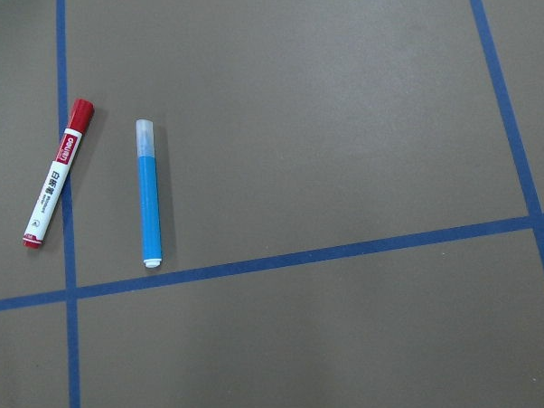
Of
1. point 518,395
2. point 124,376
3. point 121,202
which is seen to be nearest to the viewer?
point 518,395

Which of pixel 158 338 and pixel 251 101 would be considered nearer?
pixel 158 338

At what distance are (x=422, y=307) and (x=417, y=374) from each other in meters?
0.051

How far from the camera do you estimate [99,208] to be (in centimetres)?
38.4

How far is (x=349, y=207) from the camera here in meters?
0.349

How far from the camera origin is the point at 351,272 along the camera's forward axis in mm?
339

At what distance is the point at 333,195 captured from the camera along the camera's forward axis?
0.353 metres

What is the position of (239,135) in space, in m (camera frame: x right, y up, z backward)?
(-0.029, 0.062, -0.377)

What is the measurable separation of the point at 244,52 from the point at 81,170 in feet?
0.620

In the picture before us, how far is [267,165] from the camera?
1.204ft

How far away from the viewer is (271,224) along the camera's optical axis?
1.169ft

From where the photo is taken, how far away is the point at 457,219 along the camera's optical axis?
33.4 cm

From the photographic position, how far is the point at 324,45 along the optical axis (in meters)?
0.381

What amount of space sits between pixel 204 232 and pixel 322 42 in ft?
0.665

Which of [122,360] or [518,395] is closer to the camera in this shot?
[518,395]

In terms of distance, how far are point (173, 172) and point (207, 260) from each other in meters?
0.087

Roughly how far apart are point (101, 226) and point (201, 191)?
3.85 inches

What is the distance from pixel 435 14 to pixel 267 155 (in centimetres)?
19.6

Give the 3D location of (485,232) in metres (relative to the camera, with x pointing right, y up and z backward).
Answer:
(0.170, -0.022, -0.329)

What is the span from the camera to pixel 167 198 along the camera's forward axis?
0.375m

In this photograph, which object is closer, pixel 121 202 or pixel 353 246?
pixel 353 246

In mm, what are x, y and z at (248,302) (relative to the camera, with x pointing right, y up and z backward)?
(-19, -82, -346)

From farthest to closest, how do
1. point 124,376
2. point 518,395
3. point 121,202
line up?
point 121,202, point 124,376, point 518,395
